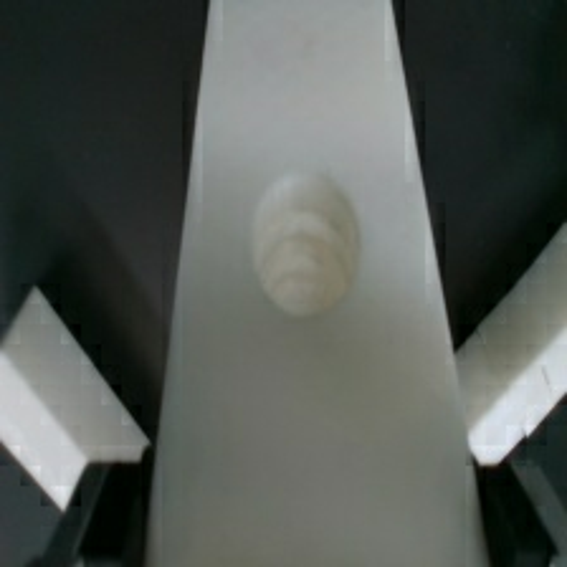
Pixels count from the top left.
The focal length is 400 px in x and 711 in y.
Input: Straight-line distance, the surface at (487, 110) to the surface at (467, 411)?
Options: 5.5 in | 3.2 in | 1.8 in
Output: 3.2 in
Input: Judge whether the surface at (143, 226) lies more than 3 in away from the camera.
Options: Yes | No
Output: Yes
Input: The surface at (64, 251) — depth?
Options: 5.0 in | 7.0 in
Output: 7.0 in
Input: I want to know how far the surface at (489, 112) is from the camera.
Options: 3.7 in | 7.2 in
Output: 7.2 in
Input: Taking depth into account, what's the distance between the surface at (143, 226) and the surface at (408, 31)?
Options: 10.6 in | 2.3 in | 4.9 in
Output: 4.9 in
